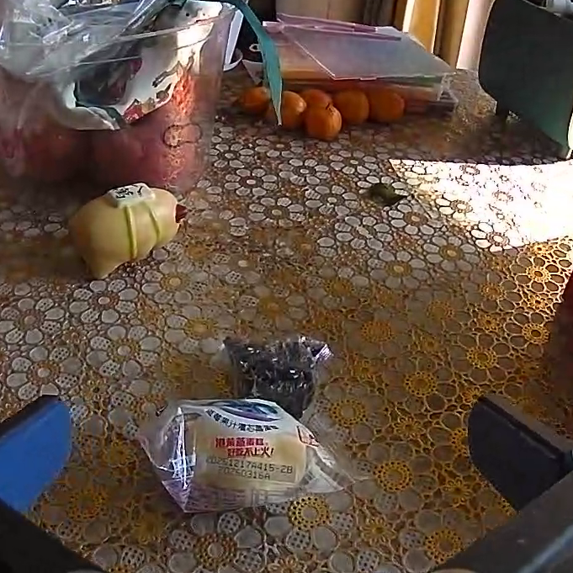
To push the yellow pig toy toward the small dark packet near (278,363), which side of the yellow pig toy does my hand go on, left or right, from the camera's view?
Answer: left
The plastic bag near (110,86) should sit in the middle of the final image. Adding canvas is not allowed, only trimming: which side, left or right?
Answer: right
Tapping the yellow pig toy on its right edge sends it which way, toward the centre or away from the centre of the image?
Answer: away from the centre
Where would you grab the plastic bag near (110,86), its right or left side, to pull it out toward the nearest side edge of the image?
Answer: left
